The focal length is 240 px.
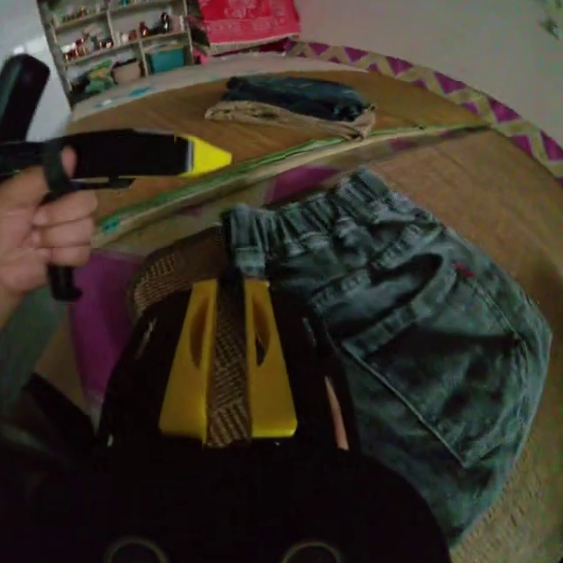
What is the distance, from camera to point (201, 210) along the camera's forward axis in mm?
399

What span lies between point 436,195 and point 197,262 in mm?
496

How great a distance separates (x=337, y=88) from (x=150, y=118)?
638 millimetres

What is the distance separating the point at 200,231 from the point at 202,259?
3.27 inches

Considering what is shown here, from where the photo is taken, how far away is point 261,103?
0.577 meters

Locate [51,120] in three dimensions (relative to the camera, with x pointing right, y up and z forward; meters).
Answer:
(-1.672, 1.269, 1.073)

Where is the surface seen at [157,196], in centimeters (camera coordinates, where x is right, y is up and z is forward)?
(-22.1, 15.8, 39.5)

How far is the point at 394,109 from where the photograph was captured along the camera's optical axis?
835mm

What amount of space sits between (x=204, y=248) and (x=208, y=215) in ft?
0.336

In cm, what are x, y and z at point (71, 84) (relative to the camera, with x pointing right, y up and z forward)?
(-182.3, 187.7, 126.2)

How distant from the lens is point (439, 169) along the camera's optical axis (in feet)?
1.769

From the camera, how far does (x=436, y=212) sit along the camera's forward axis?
42.3 centimetres

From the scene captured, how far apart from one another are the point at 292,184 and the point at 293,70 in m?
1.412

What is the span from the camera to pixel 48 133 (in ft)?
3.630

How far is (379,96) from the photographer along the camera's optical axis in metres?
0.956

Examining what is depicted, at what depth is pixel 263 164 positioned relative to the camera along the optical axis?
465mm

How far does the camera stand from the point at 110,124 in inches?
27.16
